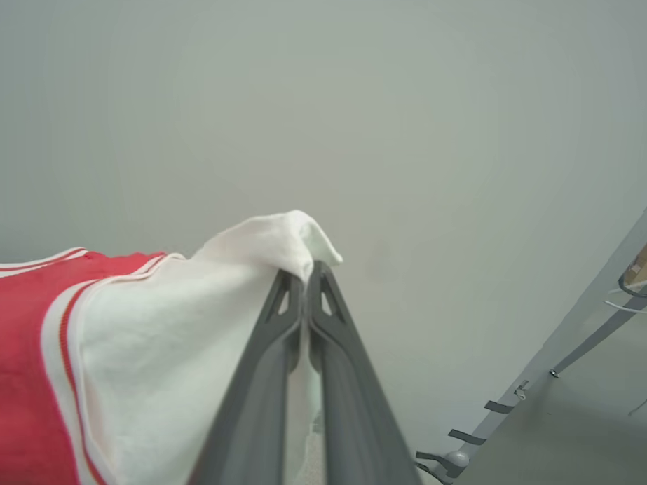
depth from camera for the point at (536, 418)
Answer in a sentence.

I'd say 132.6 cm.

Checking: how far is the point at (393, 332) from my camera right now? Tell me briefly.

Approximately 58.0 cm.

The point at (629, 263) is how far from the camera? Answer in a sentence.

The point at (629, 263) sits about 45.8 cm away.

